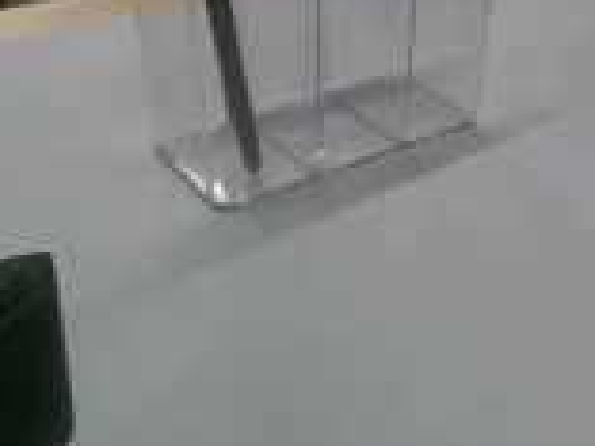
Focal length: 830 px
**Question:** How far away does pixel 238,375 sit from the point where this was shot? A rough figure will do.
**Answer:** 9 inches, roughly.

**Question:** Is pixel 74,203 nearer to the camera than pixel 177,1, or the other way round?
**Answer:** The closer one is pixel 177,1.

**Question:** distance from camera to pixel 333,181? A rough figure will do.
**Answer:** That's 12 inches.

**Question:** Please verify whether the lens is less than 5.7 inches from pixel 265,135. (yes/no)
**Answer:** No

